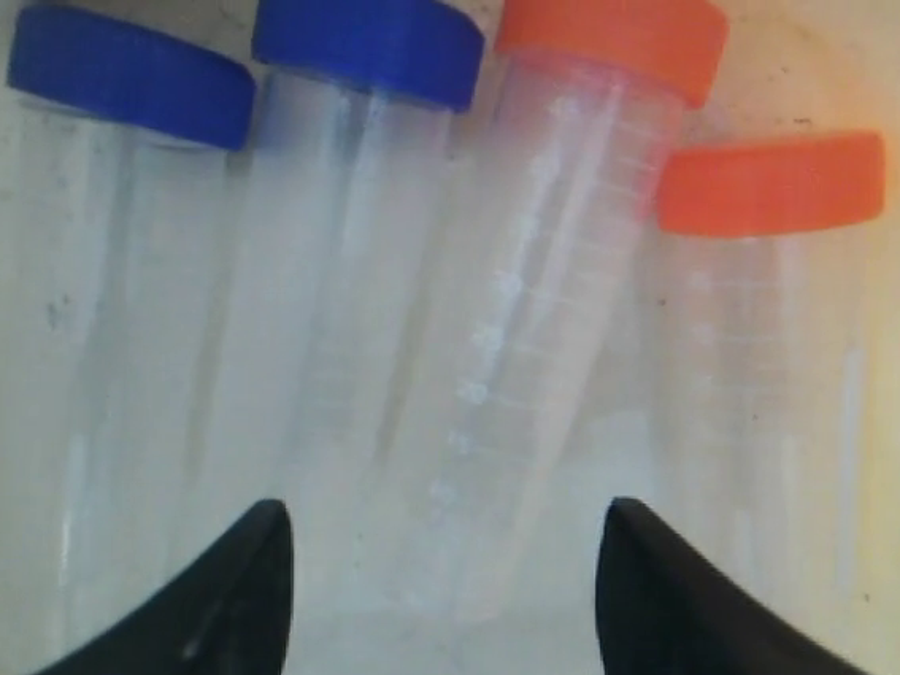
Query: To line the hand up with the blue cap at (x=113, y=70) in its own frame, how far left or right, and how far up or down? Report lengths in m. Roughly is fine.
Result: 0.05 left, 0.07 up
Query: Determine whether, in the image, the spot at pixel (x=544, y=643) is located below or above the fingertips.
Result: below
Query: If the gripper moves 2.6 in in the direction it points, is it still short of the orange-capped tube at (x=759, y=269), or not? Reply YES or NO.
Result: NO
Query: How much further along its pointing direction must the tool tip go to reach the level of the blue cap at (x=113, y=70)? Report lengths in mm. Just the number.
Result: 16
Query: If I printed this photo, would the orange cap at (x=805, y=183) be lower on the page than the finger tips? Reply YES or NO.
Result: NO
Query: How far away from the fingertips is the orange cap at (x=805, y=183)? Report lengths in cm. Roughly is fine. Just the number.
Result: 8
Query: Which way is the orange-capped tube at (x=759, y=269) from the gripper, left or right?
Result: right
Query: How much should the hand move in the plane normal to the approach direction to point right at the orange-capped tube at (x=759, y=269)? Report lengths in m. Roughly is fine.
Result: 0.06 right, 0.04 up
